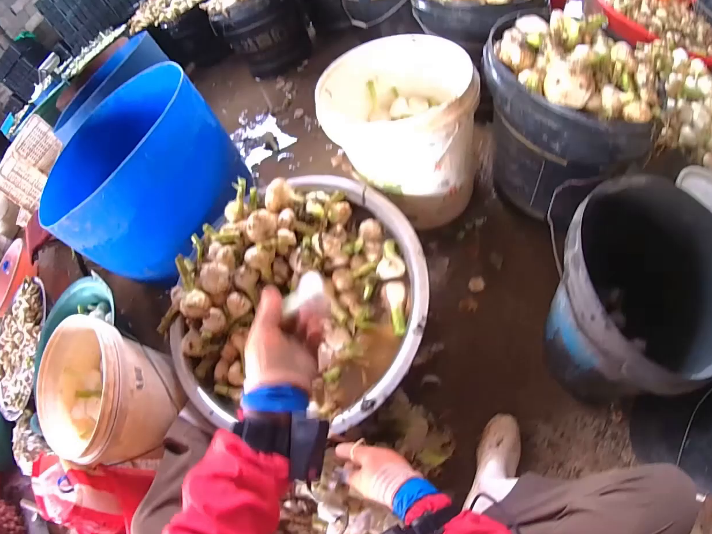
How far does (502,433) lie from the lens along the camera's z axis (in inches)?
22.16

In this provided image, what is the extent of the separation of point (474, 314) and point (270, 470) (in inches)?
22.45

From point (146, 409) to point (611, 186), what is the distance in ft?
2.862

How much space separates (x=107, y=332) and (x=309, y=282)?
43.9 centimetres

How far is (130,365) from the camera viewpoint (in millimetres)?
548

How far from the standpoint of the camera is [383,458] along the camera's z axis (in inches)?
16.41

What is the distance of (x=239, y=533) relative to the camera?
250 mm

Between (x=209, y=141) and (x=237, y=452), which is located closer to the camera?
(x=237, y=452)

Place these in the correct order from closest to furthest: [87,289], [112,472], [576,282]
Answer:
[576,282], [112,472], [87,289]

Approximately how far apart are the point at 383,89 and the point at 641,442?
37.65 inches

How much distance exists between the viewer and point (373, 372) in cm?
61.2

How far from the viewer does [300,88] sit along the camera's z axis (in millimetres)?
1194

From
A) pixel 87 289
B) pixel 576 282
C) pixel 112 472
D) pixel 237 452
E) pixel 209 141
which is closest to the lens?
pixel 237 452

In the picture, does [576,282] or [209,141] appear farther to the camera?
[209,141]

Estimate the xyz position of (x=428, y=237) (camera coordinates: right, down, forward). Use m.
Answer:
(0.177, -0.072, 0.857)

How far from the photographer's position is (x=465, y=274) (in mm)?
785

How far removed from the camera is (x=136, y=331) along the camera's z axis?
1.028 m

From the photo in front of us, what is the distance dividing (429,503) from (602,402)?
0.471 meters

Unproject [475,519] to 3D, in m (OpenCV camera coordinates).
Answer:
(0.140, 0.290, 0.315)

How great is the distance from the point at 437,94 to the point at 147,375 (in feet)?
2.990

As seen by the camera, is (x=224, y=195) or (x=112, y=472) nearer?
(x=112, y=472)

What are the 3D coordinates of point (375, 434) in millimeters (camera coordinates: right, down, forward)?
(37, 319, 621)

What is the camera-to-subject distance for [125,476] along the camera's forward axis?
0.480 m
